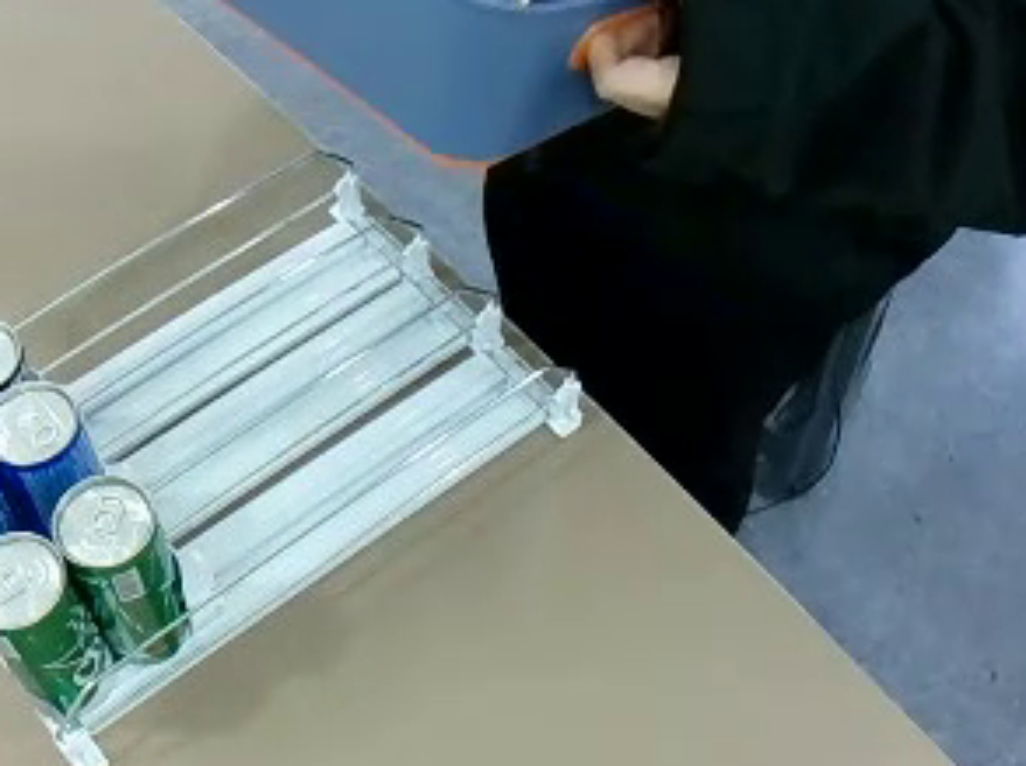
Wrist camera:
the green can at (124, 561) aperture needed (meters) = 0.048
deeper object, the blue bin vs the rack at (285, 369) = rack
